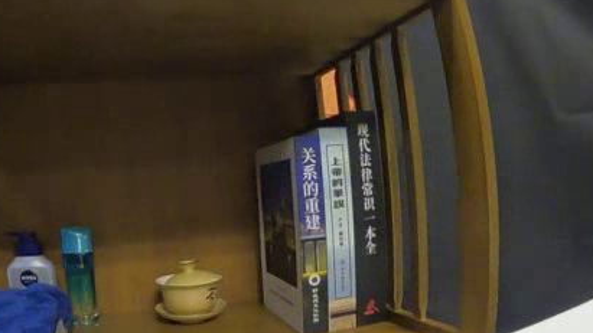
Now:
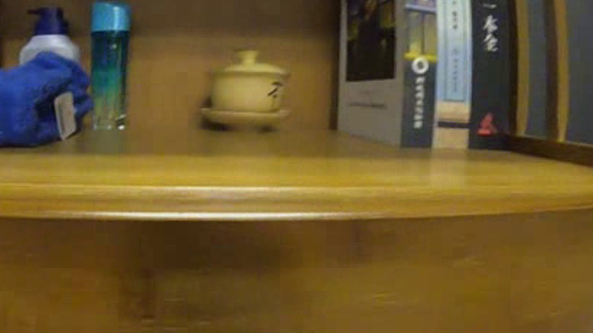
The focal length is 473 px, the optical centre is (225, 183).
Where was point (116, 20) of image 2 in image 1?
[80, 244]
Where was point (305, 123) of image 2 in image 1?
[239, 302]
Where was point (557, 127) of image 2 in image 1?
[420, 306]
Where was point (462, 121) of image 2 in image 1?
[350, 310]
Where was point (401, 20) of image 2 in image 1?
[300, 247]
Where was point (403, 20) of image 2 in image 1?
[301, 247]
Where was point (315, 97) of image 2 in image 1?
[244, 279]
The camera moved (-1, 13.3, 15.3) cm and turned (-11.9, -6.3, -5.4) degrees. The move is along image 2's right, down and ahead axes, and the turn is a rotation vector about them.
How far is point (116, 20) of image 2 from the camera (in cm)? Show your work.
In image 1: (80, 244)
Lens distortion: too large to triangulate
Estimated depth ≈ 43.1 cm
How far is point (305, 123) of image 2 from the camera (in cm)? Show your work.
In image 1: (239, 302)
Lens distortion: too large to triangulate
Estimated depth ≈ 53.2 cm
